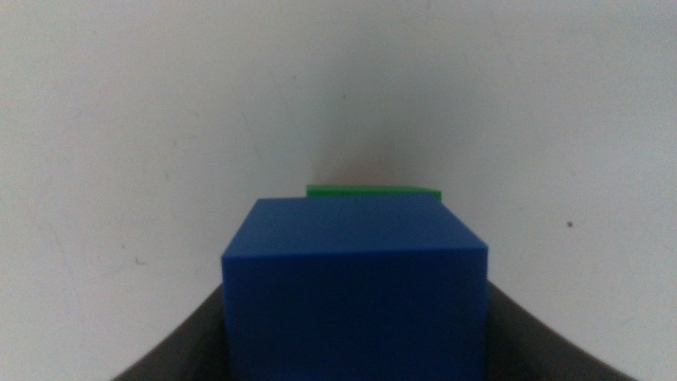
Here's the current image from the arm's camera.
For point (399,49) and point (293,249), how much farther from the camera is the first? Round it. 7 inches farther.
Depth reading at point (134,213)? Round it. 11 inches.
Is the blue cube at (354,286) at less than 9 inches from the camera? yes
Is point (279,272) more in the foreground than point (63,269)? yes
